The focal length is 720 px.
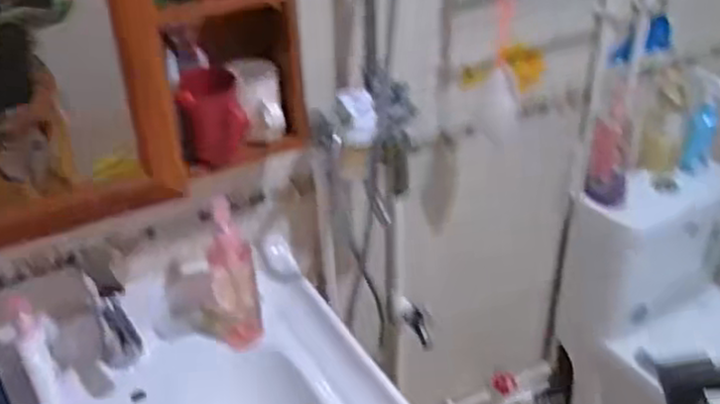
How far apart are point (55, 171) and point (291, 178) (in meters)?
0.99

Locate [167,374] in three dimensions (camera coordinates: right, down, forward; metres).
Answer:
(-0.295, 0.265, 1.095)

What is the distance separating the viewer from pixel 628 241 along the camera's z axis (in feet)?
4.91

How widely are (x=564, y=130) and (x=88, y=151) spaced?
1.27 metres

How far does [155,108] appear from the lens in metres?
0.87

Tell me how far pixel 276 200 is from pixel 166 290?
23.0 cm

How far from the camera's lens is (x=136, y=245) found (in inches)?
44.11

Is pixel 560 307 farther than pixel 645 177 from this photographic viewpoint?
Yes

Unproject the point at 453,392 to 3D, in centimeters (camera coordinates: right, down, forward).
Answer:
(22.9, 46.7, 174.8)

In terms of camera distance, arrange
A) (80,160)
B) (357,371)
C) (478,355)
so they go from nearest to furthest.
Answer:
(357,371)
(478,355)
(80,160)

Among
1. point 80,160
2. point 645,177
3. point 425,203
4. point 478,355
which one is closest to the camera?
point 425,203

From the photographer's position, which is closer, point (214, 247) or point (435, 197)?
point (214, 247)

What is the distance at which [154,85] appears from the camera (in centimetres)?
86.0

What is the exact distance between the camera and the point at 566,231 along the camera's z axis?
63.56 inches

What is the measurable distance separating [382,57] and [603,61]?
57.4cm

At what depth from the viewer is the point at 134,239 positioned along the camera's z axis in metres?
1.12

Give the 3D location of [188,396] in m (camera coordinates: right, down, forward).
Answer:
(-0.262, 0.299, 1.096)

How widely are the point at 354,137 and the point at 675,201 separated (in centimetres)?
85.2

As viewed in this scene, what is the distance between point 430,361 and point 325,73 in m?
0.90

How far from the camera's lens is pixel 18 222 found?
0.87m

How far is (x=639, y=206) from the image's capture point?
1510 millimetres

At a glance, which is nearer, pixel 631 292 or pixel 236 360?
pixel 236 360

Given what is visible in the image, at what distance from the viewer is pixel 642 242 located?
4.889ft
